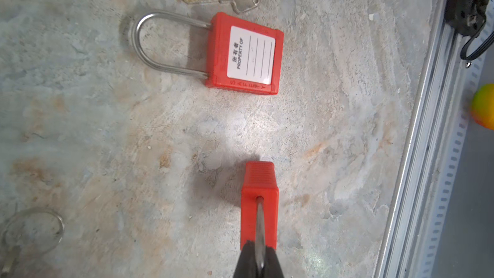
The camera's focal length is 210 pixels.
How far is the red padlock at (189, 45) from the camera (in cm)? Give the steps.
True size ≈ 8.7 cm
Opposite edges: (130, 37), (281, 59)
Size in pixels = √((281 − 130)² + (59 − 37)²) = 153 px
Depth = focal length × true size / size in pixels = 210 × 8.7 / 153 = 11.9 cm
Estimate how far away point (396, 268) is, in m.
0.277
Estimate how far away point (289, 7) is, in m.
0.160
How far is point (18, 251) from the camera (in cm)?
10.9
